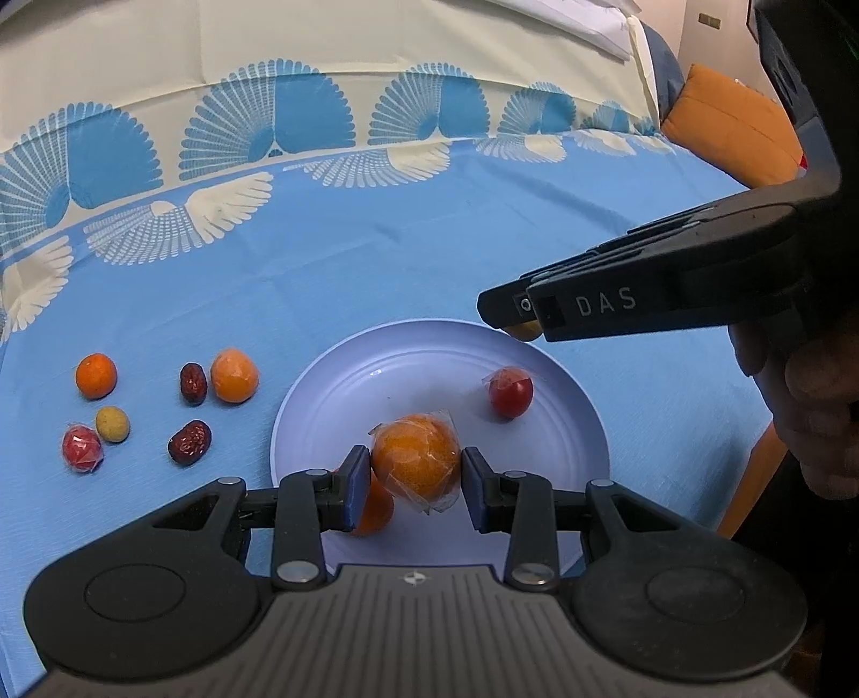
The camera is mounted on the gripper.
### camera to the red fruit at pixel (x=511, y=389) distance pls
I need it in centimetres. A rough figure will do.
25

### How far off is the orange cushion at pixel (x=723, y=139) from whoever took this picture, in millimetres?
873

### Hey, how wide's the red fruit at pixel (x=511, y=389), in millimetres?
29

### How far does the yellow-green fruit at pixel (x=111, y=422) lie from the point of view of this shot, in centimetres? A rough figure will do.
21

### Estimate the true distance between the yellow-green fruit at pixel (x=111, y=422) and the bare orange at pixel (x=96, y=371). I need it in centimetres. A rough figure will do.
5

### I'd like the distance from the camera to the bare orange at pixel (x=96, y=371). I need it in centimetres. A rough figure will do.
23

